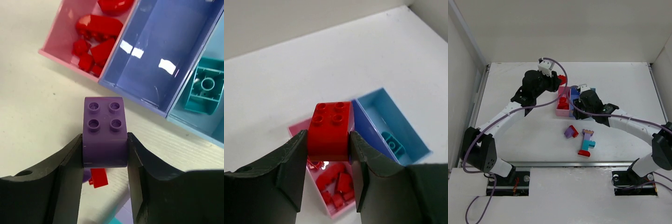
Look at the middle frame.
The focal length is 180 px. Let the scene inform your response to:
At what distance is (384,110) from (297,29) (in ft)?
1.061

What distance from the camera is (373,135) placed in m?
0.362

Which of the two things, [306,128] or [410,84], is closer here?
[306,128]

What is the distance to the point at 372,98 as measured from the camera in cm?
41.9

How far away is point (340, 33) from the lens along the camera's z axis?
56.8 cm

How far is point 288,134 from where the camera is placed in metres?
0.392

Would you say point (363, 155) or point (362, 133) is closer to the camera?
point (363, 155)

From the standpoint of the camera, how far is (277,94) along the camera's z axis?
433mm

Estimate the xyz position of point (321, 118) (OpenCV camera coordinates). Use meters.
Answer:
(-0.012, 0.006, 0.150)

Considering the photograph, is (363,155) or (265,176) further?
(363,155)

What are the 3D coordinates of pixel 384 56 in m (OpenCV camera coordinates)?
(0.145, -0.166, 0.550)

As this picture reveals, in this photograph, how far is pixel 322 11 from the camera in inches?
19.81

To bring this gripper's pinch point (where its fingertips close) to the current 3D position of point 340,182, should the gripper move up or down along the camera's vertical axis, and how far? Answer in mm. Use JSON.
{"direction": "down", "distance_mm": 109}

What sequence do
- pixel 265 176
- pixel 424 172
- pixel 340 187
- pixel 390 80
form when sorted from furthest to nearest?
pixel 390 80
pixel 340 187
pixel 265 176
pixel 424 172

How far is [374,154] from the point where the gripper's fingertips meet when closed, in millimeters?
62

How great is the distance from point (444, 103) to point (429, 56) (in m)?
0.177

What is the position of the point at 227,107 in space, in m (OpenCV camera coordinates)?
(-0.240, -0.011, 0.398)

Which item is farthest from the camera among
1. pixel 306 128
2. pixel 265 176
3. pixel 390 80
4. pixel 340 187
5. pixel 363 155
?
pixel 390 80

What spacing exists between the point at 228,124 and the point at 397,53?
19.67 inches

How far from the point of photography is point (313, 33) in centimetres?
54.9

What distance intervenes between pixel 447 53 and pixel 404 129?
386 millimetres

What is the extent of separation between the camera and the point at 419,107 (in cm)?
48.2

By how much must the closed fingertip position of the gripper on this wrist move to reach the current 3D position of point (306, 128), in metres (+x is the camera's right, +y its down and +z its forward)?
(-0.052, 0.013, 0.211)

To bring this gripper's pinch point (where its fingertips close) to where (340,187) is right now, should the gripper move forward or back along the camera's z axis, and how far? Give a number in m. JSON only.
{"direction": "forward", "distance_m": 0.177}

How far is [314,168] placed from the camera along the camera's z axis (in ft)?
1.181

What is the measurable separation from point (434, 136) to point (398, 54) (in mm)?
271

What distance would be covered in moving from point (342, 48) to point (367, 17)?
0.186 m
